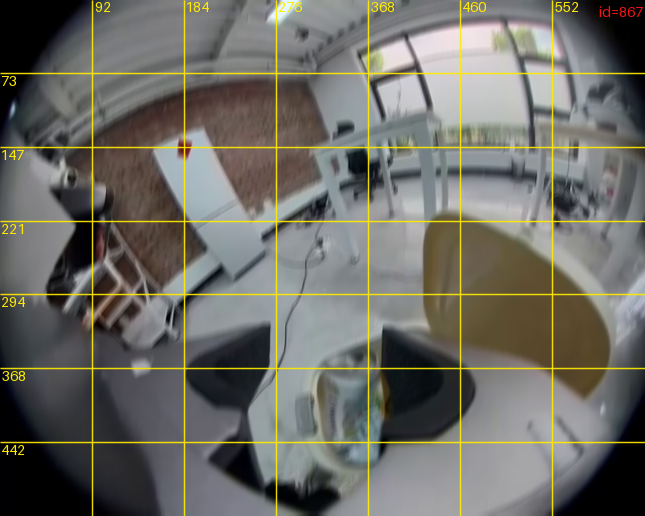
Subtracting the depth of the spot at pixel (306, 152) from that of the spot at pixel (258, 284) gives -48.4 inches.
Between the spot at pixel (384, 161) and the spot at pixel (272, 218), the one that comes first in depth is the spot at pixel (384, 161).
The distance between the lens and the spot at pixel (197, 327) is 41.7 inches.
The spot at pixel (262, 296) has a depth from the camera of 43.6 inches.
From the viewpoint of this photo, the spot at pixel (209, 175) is 43.5 inches away.
